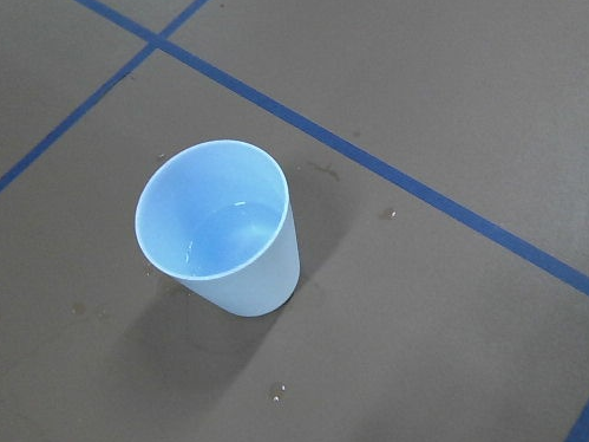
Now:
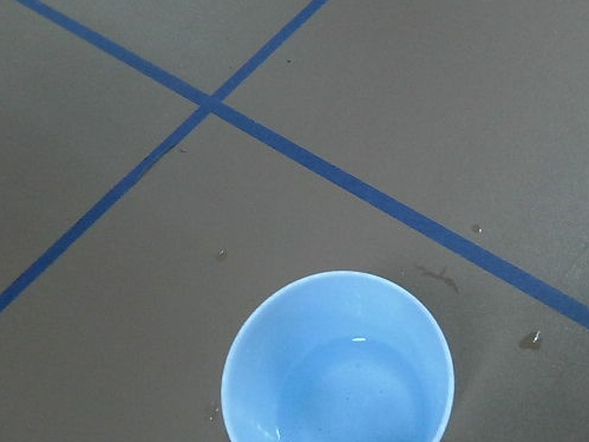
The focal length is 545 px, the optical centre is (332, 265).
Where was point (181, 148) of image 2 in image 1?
[132, 76]
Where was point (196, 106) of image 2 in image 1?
[146, 43]
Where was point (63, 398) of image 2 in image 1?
[36, 264]
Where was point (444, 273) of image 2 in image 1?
[329, 167]
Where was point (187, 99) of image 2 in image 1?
[138, 37]
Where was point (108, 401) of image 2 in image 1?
[70, 264]
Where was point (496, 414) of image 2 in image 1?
[355, 264]
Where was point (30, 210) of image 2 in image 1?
[10, 127]
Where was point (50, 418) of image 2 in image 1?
[26, 278]
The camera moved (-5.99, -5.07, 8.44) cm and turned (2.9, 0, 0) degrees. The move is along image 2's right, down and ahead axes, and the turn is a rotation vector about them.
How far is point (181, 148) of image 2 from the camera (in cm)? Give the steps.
Same point in image 1: (132, 76)
Lens distortion: small
Without the rotation = (132, 76) rotated by (-2.9, 0, 0) degrees = (135, 106)
Shift in x = 135 - 181 = -46 px
Pixels from centre = 135 - 332 = -197 px
Depth = (focal length × move right - pixels from centre × move ahead) / shift = (545 × (-5.99) - (-197) × 8.44) / (-46) = (-3264.55 - (-1662.68)) / (-46) = -1601.87 / (-46) = 34.8 cm
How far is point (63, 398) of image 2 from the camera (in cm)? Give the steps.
Same point in image 1: (36, 264)
Lens distortion: small
Without the rotation = (36, 264) rotated by (-2.9, 0, 0) degrees = (36, 292)
Shift in y = 292 - 398 = -106 px
Pixels from centre = 292 - 265 = 27 px
Depth = (focal length × move down - pixels from centre × move ahead) / shift = (545 × (-5.07) - 27 × 8.44) / (-106) = (-2763.15 - 227.88) / (-106) = -2991.03 / (-106) = 28.2 cm
